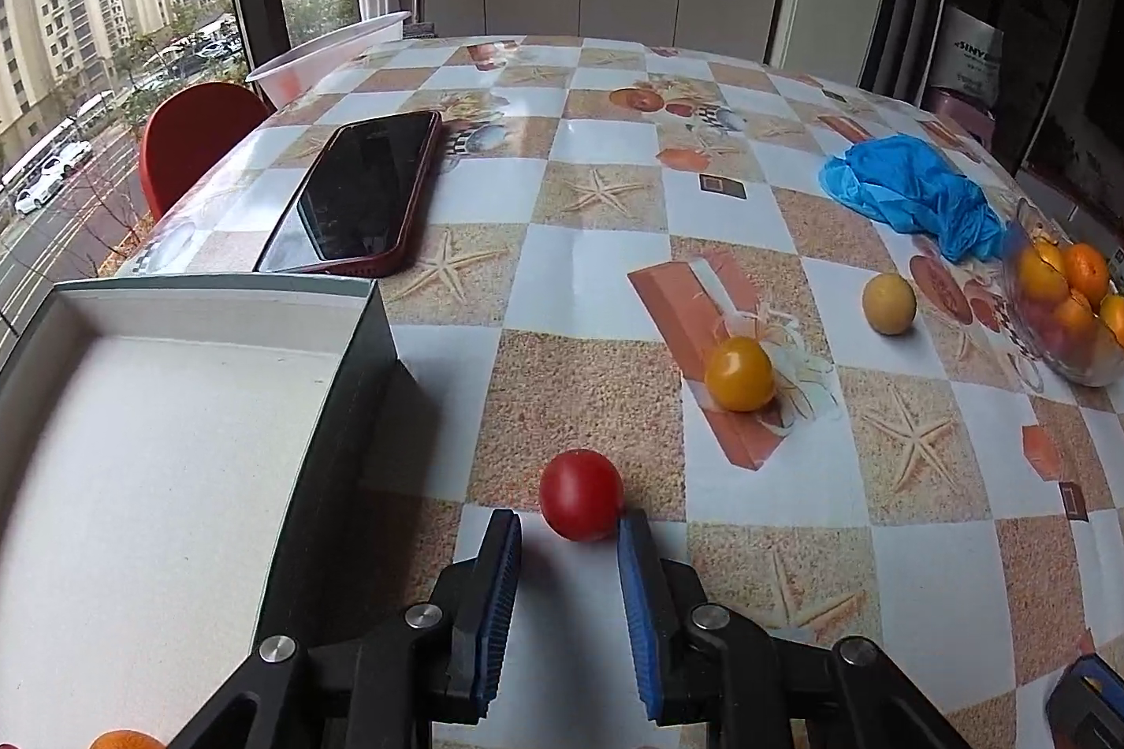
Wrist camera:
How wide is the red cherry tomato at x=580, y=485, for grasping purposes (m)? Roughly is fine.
0.02 m.
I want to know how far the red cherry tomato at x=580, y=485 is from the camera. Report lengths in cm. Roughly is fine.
12 cm.
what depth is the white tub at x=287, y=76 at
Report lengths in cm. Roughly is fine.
68 cm.
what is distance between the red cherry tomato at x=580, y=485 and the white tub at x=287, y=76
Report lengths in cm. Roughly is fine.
103 cm.
